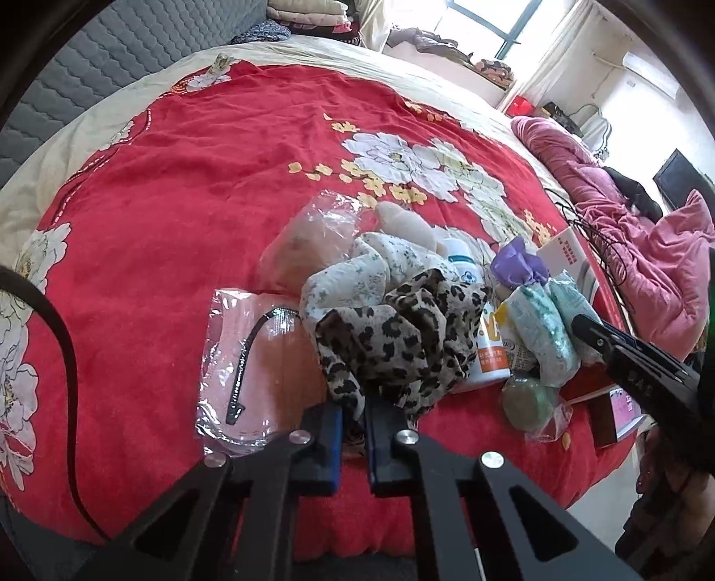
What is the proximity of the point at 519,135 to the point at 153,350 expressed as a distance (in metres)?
1.368

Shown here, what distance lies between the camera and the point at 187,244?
0.528 ft

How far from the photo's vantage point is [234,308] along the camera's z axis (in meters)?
0.129

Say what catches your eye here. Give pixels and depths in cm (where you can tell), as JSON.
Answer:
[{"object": "black band", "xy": [241, 371]}, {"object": "white flowered cloth", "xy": [357, 272], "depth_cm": 11.3}, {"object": "leopard-print cloth", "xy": [402, 340], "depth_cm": 9.6}, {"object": "small green pack", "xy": [527, 397], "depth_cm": 16.2}, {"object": "red floral bedspread", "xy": [201, 179], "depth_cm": 19.6}, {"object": "beige plush", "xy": [402, 224], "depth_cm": 16.6}]

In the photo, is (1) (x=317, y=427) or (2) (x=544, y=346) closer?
(1) (x=317, y=427)

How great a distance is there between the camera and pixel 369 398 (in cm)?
9.7

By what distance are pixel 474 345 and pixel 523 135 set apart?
4.030 ft

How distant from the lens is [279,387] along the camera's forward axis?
123 mm

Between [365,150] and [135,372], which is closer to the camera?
[135,372]

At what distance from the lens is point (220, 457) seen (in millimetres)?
62

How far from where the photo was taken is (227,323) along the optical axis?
124 mm

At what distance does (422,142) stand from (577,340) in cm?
37.6

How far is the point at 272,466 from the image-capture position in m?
0.062

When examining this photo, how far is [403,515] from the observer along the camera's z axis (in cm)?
12.9

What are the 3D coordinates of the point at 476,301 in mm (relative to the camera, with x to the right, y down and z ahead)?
(58, -5, 122)

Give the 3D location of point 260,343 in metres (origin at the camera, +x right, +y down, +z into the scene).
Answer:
(-0.047, 0.016, 0.130)

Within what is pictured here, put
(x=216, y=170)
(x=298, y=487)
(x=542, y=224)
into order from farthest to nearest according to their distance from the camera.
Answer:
1. (x=542, y=224)
2. (x=216, y=170)
3. (x=298, y=487)

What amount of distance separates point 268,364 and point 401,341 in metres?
0.067
